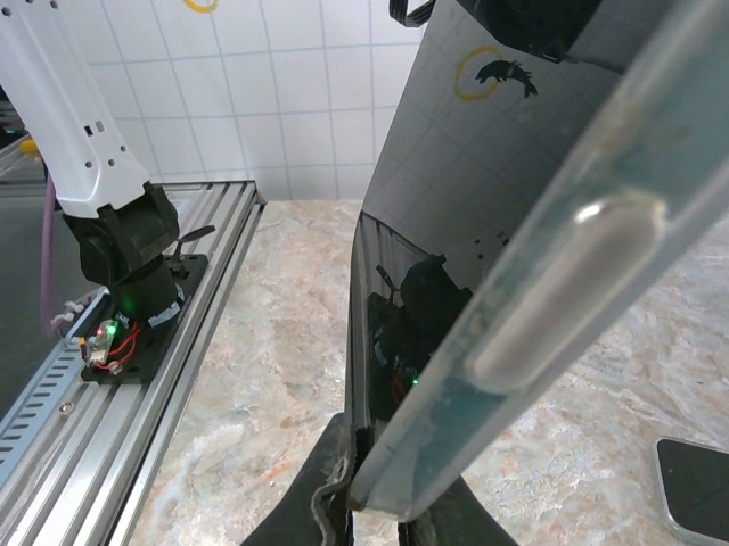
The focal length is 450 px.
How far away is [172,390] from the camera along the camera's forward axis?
416 millimetres

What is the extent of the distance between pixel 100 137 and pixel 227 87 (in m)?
0.322

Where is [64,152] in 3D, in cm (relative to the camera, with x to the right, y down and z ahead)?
(-24.1, -9.6, 34.9)

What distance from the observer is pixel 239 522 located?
12.56 inches

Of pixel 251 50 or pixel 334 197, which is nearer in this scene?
pixel 251 50

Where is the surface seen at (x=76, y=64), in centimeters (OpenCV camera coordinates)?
(-22.8, -16.4, 34.5)

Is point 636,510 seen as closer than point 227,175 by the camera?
Yes

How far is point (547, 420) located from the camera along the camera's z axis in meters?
0.376

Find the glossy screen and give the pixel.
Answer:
[433,228]

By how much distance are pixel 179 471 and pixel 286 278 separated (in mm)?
248

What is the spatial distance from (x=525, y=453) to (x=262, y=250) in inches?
15.57

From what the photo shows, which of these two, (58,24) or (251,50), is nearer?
(58,24)

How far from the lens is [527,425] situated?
1.220 ft

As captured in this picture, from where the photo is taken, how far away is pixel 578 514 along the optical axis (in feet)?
1.034

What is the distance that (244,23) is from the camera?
0.596 meters

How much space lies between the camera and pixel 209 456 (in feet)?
1.184

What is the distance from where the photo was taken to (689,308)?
1.559ft

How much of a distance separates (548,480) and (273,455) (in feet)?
0.704
